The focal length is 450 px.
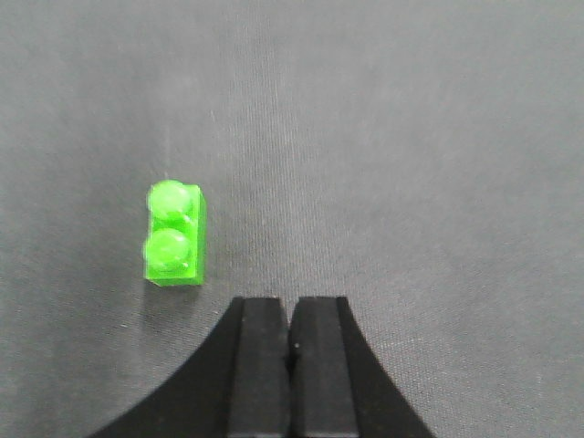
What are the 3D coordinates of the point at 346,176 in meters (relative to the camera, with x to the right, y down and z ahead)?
(0.048, -0.017, 0.336)

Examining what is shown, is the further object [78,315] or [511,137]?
[511,137]

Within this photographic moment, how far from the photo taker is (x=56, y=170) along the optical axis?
33.1 centimetres

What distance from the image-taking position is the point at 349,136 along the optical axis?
0.346 m

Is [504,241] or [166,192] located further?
[504,241]

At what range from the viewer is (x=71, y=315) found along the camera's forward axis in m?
0.303

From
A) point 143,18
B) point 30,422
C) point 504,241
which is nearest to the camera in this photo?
point 30,422

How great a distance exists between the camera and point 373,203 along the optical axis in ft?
1.080

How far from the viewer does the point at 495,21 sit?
0.386 meters

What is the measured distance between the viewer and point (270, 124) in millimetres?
348

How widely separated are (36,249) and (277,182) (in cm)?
17.4

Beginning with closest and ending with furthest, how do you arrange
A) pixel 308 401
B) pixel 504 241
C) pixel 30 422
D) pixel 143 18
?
pixel 308 401
pixel 30 422
pixel 504 241
pixel 143 18

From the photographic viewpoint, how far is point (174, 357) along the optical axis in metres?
0.296

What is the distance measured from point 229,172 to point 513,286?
215 mm

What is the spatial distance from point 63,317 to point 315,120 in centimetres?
22.6

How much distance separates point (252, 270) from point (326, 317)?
0.215 metres

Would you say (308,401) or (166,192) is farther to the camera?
(166,192)

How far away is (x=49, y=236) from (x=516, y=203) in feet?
1.099

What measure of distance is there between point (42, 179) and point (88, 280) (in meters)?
0.084

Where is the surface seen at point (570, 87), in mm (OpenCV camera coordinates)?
(234, -91, 368)

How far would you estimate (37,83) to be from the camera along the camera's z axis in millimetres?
353

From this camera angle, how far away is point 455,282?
1.023 feet

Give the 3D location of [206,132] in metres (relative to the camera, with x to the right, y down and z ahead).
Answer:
(-0.057, -0.051, 0.345)
